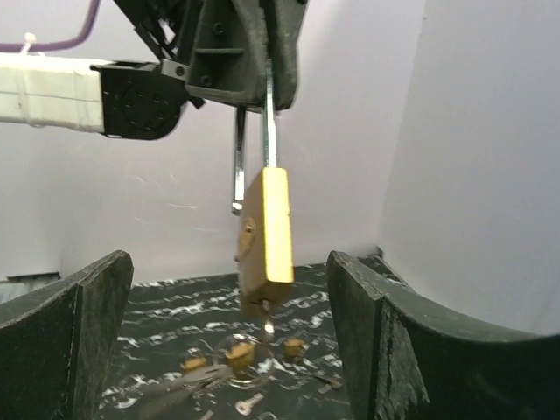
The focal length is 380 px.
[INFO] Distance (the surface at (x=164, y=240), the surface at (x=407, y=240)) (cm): 53.3
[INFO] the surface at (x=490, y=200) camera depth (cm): 66.8
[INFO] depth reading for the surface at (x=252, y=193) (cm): 15.0
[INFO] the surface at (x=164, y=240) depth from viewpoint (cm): 78.6
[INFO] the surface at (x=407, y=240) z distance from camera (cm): 86.7
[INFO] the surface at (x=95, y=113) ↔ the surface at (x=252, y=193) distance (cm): 21.6
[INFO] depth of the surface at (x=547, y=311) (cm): 58.5
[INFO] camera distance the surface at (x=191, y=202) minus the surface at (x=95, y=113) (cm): 47.2
